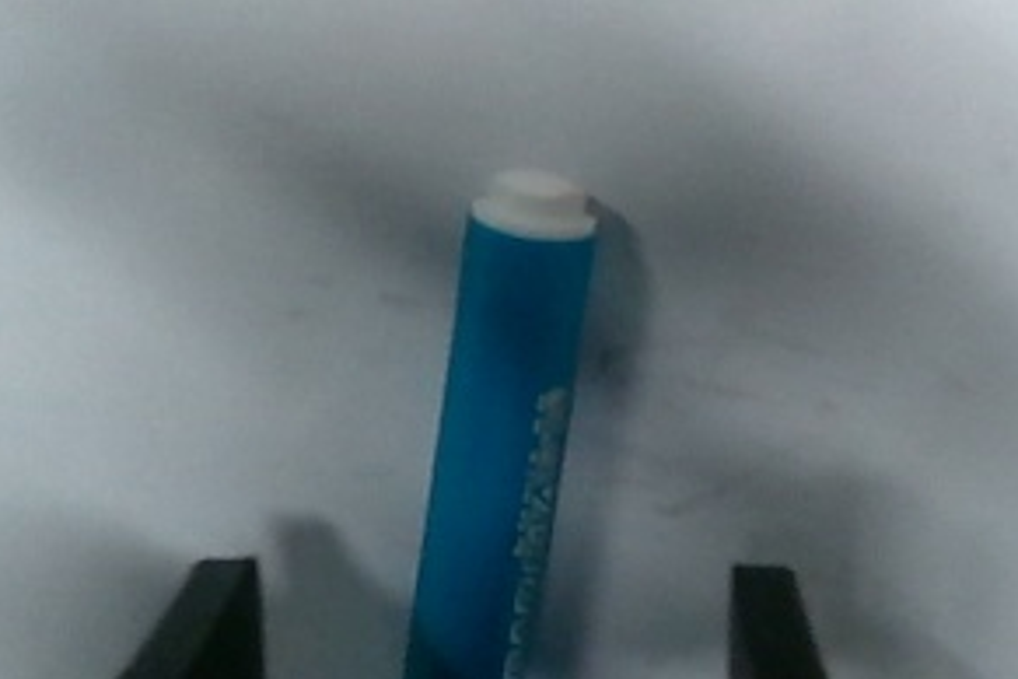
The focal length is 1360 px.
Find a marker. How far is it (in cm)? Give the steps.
Location: (505, 491)
Opposite edges: (417, 571), (541, 591)
Span in pixels = √((541 − 417)² + (591 − 571)²) = 126 px
Real span ≈ 1.6 cm
Depth = focal length × real span / span in pixels = 1360 × 1.6 / 126 = 17.3 cm
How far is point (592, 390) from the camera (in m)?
0.175
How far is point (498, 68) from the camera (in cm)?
16.9
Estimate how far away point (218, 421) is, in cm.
17.8
